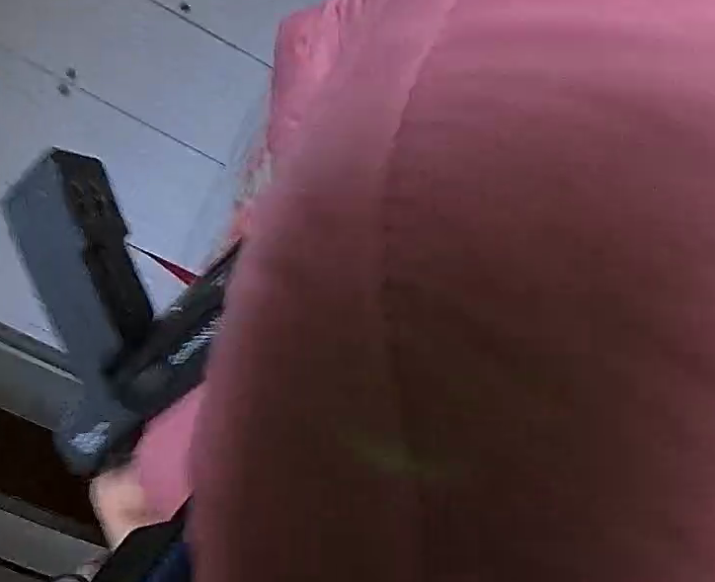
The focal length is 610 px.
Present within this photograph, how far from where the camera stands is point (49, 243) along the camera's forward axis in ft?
0.780

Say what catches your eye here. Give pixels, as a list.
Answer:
- jacket (591,136)

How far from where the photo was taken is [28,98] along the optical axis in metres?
1.831

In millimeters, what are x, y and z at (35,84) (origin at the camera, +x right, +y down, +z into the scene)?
(-1162, -688, 1827)

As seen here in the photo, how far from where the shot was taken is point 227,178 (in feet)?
6.933

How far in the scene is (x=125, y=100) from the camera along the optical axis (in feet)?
6.361

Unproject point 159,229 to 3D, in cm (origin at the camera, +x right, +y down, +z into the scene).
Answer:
(-70.8, -21.0, 207.7)

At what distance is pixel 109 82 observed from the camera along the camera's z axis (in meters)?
1.907

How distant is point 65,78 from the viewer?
6.093 feet

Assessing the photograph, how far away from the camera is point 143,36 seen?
75.01 inches

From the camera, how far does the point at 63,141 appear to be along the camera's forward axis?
190.5 cm
